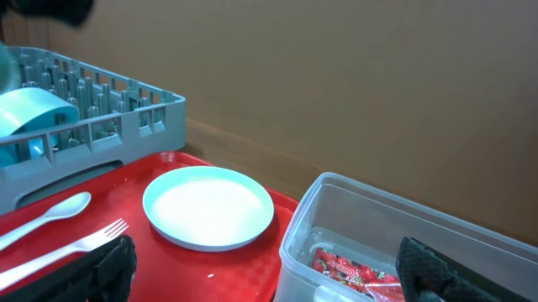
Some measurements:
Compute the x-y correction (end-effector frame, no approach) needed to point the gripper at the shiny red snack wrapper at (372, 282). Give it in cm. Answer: 12.4 cm to the right, 20.4 cm down
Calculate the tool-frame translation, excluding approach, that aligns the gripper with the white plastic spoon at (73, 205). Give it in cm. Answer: 24.5 cm to the left, 13.4 cm down
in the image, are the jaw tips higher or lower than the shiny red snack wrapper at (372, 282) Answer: higher
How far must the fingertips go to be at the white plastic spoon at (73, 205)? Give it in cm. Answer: 34.9 cm
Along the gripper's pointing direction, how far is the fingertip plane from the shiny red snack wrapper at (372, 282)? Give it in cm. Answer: 15.5 cm
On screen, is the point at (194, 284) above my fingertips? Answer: no
